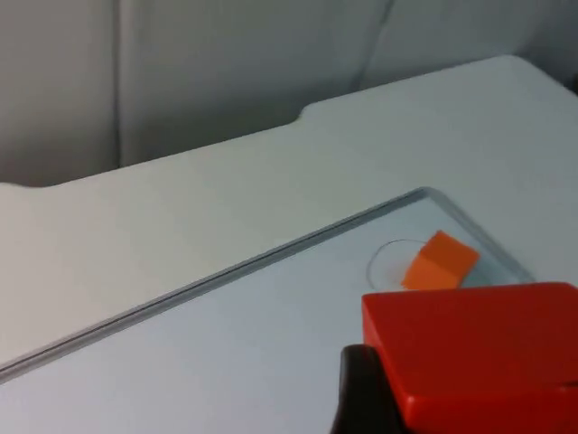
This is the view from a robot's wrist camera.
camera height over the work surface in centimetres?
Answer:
44.6 centimetres.
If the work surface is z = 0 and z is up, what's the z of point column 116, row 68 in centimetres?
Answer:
10.4 centimetres.
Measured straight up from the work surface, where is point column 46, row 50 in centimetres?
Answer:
13.5 centimetres.
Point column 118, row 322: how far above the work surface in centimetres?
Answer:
0.0 centimetres.
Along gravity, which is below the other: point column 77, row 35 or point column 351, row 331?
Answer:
Point column 351, row 331.
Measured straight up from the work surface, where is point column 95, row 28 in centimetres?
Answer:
15.5 centimetres.
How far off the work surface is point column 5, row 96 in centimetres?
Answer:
8.9 centimetres.
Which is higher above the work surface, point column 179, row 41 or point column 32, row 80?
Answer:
Point column 179, row 41.
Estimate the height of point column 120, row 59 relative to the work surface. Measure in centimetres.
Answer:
11.5 centimetres.
